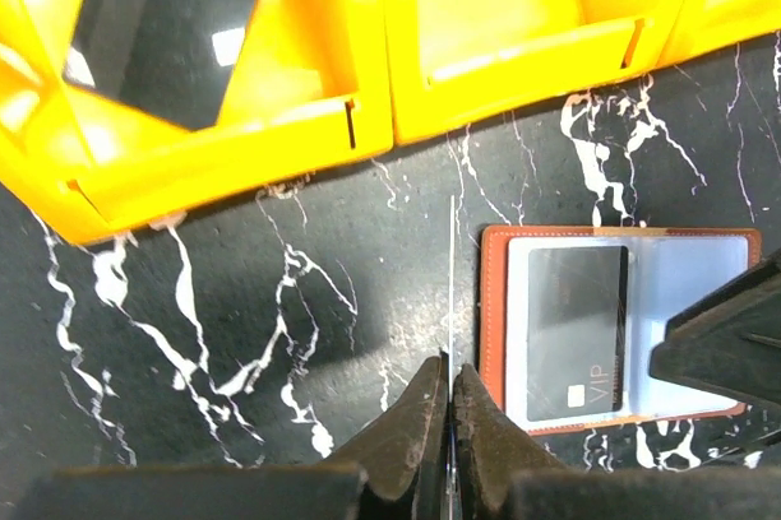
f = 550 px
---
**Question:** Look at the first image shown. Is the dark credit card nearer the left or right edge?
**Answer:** right

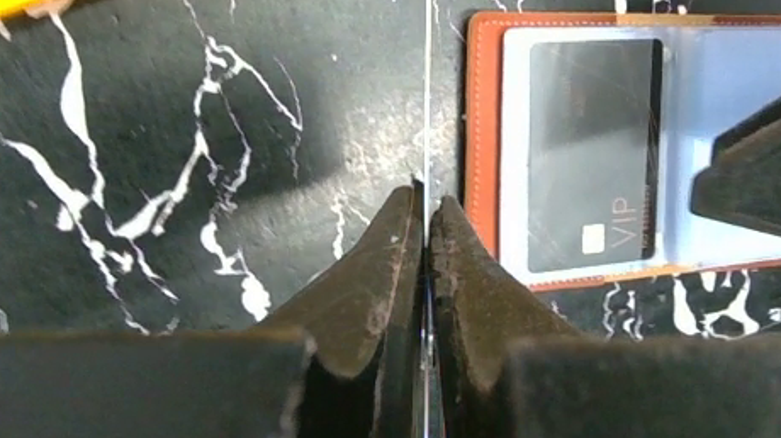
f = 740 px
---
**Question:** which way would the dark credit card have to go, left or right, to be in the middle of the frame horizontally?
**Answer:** left

